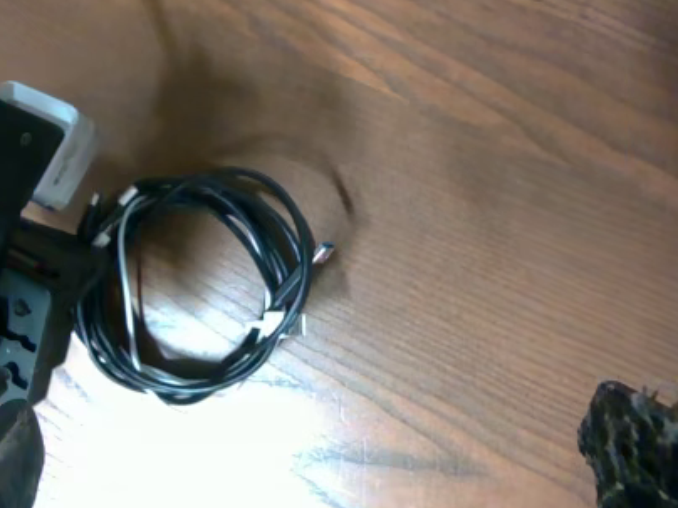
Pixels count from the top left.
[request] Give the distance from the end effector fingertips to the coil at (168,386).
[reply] About 24.3 centimeters
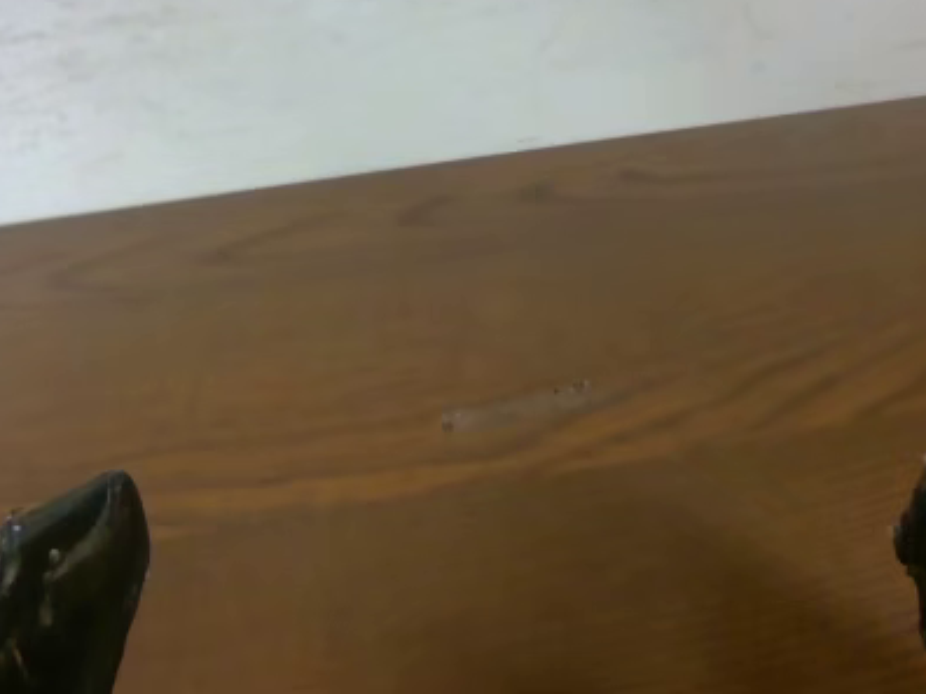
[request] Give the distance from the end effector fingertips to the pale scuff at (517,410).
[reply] About 26.6 centimeters
